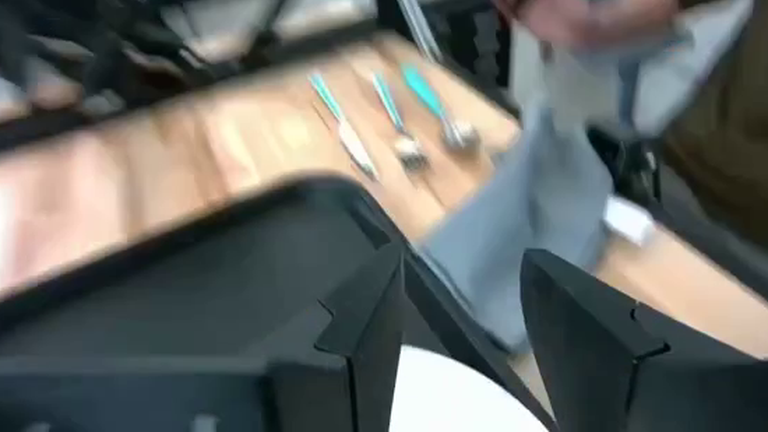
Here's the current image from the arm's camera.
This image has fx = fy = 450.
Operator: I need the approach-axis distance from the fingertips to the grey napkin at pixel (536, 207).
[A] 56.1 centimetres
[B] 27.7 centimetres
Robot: B
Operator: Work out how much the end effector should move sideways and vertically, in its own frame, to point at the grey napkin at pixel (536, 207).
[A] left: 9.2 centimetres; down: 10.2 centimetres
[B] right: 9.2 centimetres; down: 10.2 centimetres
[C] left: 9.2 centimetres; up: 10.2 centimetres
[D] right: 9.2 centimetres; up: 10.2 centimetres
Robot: B
